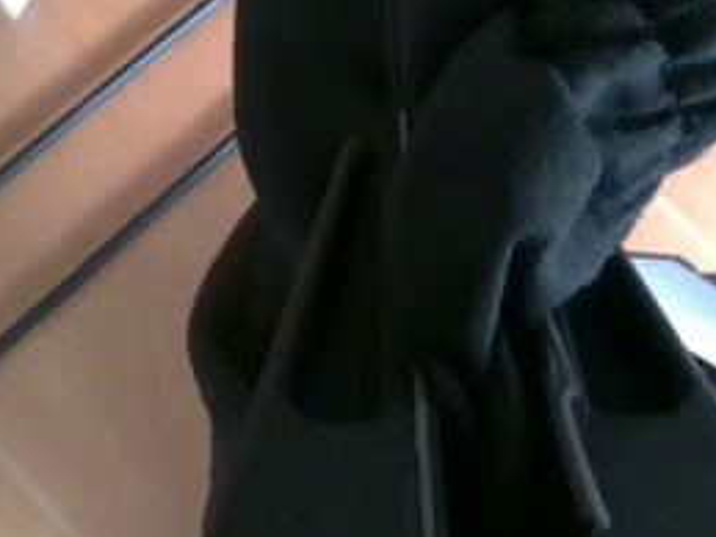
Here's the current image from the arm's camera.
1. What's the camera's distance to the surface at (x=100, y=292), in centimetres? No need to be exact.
118
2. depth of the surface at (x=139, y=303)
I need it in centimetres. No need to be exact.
118
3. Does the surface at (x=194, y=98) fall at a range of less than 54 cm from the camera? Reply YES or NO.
NO
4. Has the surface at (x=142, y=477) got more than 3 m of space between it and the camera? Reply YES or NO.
NO
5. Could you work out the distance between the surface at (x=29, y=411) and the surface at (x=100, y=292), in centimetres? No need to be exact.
17
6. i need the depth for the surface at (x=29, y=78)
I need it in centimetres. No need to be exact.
121
